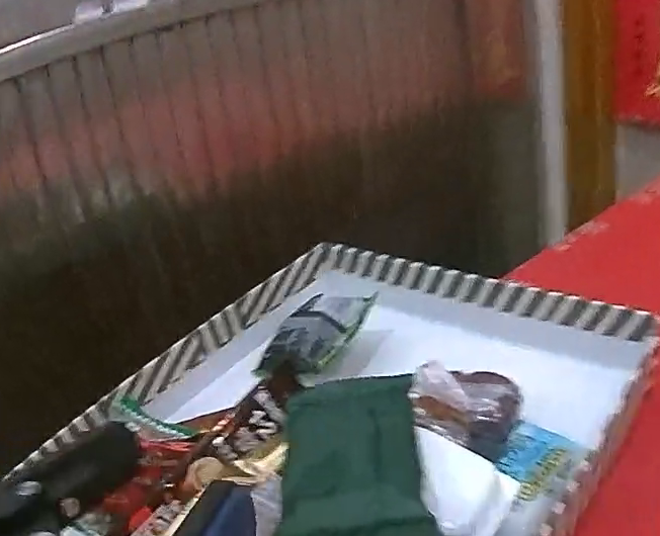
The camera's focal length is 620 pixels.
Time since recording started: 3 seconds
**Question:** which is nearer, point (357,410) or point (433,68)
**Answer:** point (357,410)

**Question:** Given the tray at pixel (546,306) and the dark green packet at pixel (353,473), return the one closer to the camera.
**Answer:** the dark green packet

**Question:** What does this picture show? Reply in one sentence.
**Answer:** It shows an open, striped-edged white box filled with assorted small packets, next to a red surface.

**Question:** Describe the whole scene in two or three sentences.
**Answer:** A shallow white box with a black-and-white striped rim holds a jumble of small packets and wrapped items, including a dark green one at the front. It sits by a bright red surface, with a ridged, shiny metallic-looking panel behind it. A dark gripper-like part pokes in at the lower left.

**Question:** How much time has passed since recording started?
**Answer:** 3 seconds

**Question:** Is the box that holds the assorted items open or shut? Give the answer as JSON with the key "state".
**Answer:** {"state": "open"}

